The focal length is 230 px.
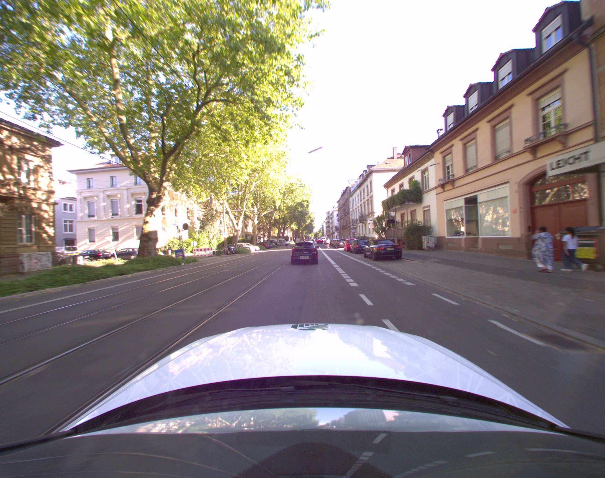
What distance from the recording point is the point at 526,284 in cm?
609

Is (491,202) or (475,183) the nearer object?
(491,202)

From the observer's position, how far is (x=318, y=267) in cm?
1233

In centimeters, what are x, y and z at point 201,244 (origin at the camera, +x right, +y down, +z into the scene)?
(-1678, 105, 3617)

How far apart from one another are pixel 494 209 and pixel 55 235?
105 ft

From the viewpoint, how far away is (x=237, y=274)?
10430mm

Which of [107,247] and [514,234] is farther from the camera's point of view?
[107,247]

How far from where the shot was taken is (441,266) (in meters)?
10.1

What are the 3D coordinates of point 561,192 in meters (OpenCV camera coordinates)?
(12.41, -2.17, 11.04)

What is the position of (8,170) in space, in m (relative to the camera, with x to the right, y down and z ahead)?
(-21.43, -4.74, 16.27)

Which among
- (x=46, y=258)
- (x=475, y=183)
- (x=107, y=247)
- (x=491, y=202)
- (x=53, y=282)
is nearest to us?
(x=53, y=282)

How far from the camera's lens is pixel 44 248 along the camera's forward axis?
1806 cm

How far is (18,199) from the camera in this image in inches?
628

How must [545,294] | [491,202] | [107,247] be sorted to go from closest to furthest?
1. [545,294]
2. [491,202]
3. [107,247]

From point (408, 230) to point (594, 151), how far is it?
1342 cm

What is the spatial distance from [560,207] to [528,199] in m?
1.40

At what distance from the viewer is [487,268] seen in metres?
8.83

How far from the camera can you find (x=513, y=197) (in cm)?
1150

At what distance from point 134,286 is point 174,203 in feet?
105

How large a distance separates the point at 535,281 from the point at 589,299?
5.64ft

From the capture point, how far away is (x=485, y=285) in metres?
6.40

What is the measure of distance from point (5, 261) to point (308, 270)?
18.4 metres
